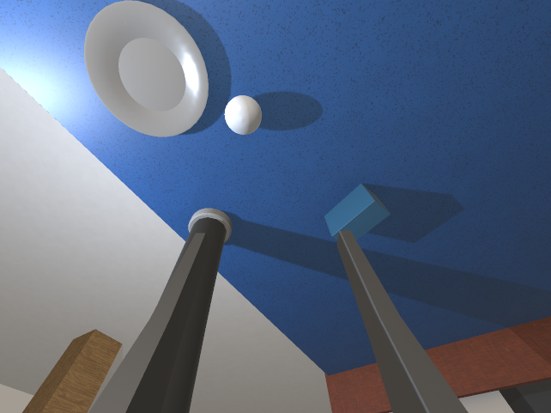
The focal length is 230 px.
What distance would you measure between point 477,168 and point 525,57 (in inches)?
7.07

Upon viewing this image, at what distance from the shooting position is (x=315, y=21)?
30.6 centimetres

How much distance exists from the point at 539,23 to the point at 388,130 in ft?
0.74

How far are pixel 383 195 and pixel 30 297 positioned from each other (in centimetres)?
283.6

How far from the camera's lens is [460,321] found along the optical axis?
72.5cm

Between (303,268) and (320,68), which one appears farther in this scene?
(303,268)

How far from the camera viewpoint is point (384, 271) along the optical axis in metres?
0.59

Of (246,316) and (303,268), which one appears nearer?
(303,268)

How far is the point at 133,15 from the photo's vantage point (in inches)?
11.15

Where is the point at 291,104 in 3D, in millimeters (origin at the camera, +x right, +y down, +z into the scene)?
(26, -167, 364)

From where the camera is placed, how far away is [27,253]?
1.64 m

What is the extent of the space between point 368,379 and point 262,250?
2.277 feet

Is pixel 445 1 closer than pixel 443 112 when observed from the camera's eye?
Yes

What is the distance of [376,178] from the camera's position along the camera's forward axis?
44.3 cm

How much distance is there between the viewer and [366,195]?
417 millimetres

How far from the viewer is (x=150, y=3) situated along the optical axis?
288mm

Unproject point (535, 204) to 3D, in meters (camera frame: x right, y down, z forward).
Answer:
(0.547, -0.005, 0.491)
